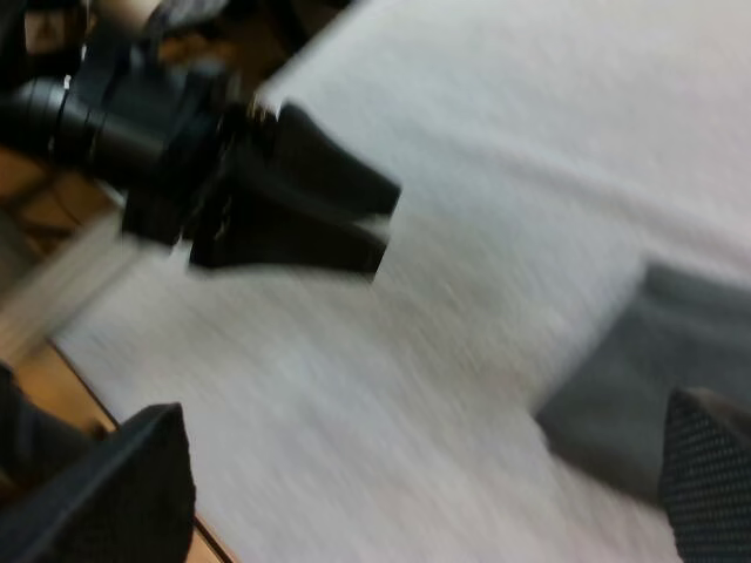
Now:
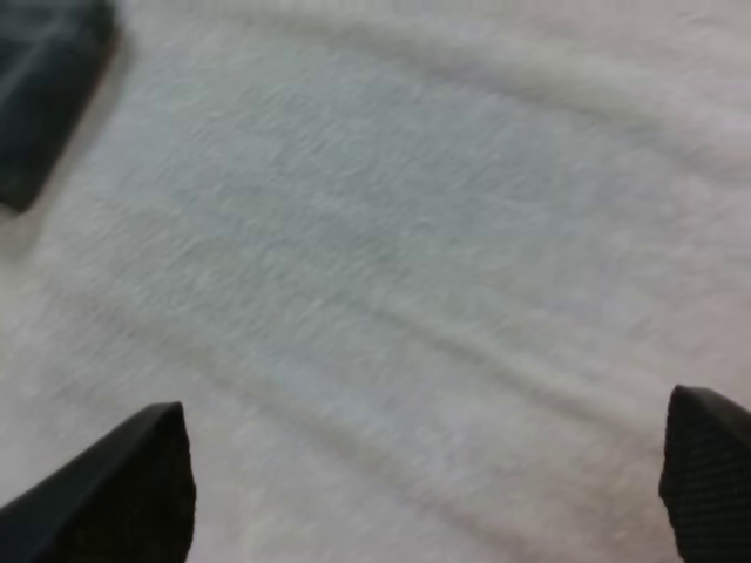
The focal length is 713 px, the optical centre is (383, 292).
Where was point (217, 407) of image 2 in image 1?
[406, 444]
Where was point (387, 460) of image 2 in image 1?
[552, 527]
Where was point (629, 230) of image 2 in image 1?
out of view
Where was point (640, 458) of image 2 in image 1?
out of view
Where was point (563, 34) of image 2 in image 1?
out of view
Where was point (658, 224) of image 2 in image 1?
out of view
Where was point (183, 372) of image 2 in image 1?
[383, 408]
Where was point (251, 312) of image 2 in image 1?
[450, 370]
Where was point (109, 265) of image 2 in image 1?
[338, 308]
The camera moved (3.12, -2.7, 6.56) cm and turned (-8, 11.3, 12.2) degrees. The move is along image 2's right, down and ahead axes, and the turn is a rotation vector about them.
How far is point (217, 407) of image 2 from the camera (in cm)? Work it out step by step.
Same point in image 1: (406, 444)
Lens distortion: small
Without the rotation = (406, 444) rotated by (8, -11.3, -12.2) degrees = (287, 350)
Parallax in x = 287 - 217 = 70 px
Pixels from centre = 287 - 383 = -96 px
Depth = (focal length × move right - pixels from centre × move ahead) / parallax = (713 × 3.12 - (-96) × 6.56) / 70 = (2224.56 - (-629.76)) / 70 = 2854.32 / 70 = 40.8 cm
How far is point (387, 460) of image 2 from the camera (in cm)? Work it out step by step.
Same point in image 1: (552, 527)
Lens distortion: small
Without the rotation = (552, 527) rotated by (8, -11.3, -12.2) degrees = (439, 392)
Parallax in y = 392 - 460 = -68 px
Pixels from centre = 392 - 292 = 100 px
Depth = (focal length × move down - pixels from centre × move ahead) / parallax = (713 × (-2.7) - 100 × 6.56) / (-68) = (-1925.1 - 656) / (-68) = -2581.1 / (-68) = 38.0 cm
